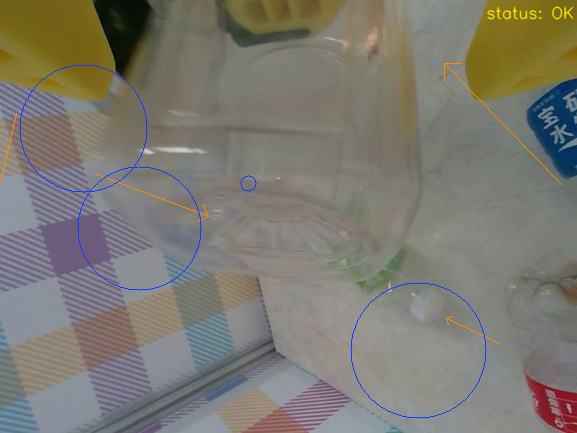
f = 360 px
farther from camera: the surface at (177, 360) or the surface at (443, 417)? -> The surface at (177, 360)
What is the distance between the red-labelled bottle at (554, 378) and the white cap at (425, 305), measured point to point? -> 11.3 centimetres
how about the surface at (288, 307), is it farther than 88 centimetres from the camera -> No
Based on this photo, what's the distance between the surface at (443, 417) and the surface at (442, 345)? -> 9.7 centimetres
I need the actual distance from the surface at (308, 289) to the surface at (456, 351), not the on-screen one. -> 26.1 centimetres
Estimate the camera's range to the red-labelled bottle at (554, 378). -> 22.7 centimetres
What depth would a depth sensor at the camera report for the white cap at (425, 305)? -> 32.8 centimetres
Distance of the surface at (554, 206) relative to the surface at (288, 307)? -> 48.2 centimetres
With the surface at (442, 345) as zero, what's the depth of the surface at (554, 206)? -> -12.2 centimetres
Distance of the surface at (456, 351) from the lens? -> 36.2 centimetres
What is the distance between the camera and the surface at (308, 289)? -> 57.8 centimetres
